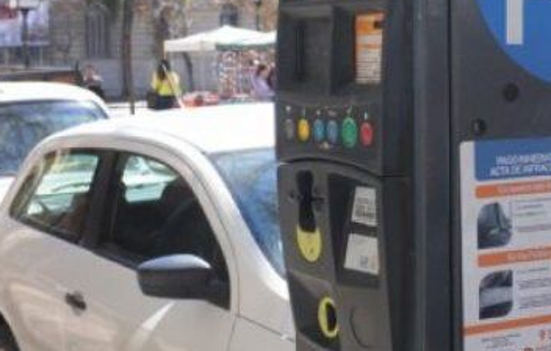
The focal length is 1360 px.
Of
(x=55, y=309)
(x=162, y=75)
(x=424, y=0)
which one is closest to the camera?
(x=424, y=0)

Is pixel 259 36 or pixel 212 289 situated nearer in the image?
pixel 212 289

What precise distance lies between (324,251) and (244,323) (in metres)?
1.25

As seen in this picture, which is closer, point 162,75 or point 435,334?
point 435,334

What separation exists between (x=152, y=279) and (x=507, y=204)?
1.74 meters

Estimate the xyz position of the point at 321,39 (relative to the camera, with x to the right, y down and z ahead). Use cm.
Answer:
(11, -33, 334)

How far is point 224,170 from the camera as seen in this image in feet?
17.1

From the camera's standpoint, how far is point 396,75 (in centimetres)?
312

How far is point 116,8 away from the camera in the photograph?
5950 centimetres

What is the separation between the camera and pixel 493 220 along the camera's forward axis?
3237mm

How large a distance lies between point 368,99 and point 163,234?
93.4 inches

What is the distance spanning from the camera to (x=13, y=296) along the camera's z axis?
6331 millimetres

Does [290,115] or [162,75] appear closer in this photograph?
[290,115]

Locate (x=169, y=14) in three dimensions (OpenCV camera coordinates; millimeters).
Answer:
(-4284, -6533, 55817)

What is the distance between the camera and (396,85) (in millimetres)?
3118

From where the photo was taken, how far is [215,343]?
467cm

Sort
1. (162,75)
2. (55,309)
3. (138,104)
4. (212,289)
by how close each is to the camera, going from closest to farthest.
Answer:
(212,289)
(55,309)
(162,75)
(138,104)

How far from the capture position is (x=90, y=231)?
5.83 metres

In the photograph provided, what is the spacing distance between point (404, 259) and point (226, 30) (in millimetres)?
38636

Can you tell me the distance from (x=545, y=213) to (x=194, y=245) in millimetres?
2092

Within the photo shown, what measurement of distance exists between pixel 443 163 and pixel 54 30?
60.5 m

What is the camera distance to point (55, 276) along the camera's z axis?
5910 mm

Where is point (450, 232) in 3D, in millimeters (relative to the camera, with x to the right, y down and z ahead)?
(409, 134, 3179)
